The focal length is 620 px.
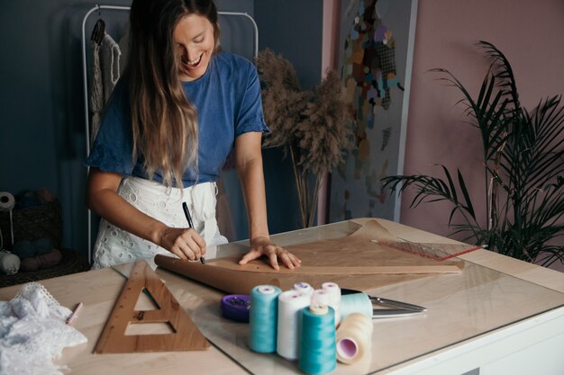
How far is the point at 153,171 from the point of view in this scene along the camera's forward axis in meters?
1.80

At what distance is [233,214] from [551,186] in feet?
7.98

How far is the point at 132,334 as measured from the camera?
1.21m

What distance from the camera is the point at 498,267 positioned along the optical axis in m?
1.67

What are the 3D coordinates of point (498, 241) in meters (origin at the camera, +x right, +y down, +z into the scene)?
(0.89, 0.22, 2.54)

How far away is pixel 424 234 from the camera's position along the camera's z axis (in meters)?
1.97

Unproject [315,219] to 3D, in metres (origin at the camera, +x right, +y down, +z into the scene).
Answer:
(0.22, 0.21, 3.99)

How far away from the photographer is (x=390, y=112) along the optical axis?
3230 mm

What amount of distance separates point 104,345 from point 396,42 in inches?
95.7

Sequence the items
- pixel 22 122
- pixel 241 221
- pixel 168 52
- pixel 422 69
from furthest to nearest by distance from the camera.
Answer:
pixel 241 221 → pixel 22 122 → pixel 422 69 → pixel 168 52

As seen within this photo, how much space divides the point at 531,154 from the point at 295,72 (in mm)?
1537

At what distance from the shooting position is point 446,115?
297cm

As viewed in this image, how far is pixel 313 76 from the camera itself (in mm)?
3795

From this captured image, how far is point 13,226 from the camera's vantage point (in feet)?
11.1

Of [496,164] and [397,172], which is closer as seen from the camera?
[496,164]

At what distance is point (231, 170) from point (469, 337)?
3.33 m

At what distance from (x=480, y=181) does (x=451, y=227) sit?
294 mm

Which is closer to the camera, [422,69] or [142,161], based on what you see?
[142,161]

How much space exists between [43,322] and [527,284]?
3.68 ft

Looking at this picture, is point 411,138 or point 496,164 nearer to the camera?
point 496,164

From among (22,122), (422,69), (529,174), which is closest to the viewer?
(529,174)

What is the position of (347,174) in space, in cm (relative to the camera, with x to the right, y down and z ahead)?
(39, -8, 365)

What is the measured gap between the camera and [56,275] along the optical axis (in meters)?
3.26
